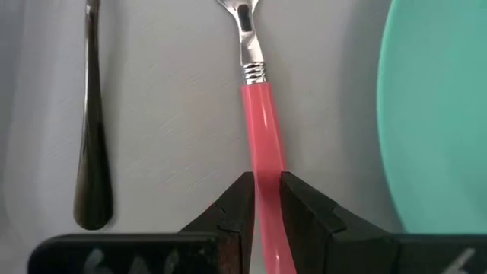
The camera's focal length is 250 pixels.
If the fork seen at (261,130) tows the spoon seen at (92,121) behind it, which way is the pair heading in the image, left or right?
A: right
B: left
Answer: A
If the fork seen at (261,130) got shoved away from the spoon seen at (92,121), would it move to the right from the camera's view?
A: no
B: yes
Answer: B
